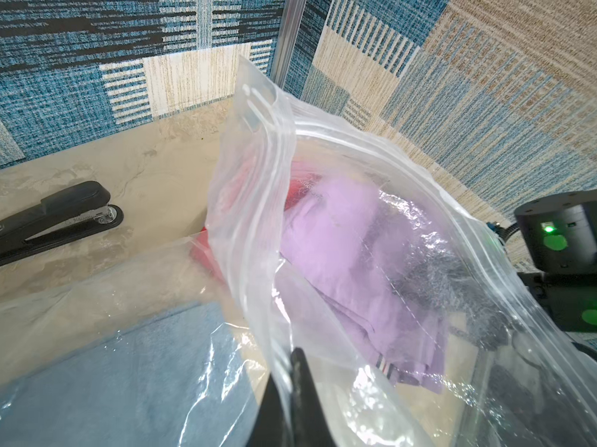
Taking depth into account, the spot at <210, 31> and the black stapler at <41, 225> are 426 mm apart.
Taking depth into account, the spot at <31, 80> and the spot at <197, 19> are 274 mm apart.
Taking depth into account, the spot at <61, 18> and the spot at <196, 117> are 242 mm apart.
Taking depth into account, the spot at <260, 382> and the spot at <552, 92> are 578 mm apart.
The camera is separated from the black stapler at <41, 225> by 297 mm.
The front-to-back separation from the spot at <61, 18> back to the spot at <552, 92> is 78 mm.
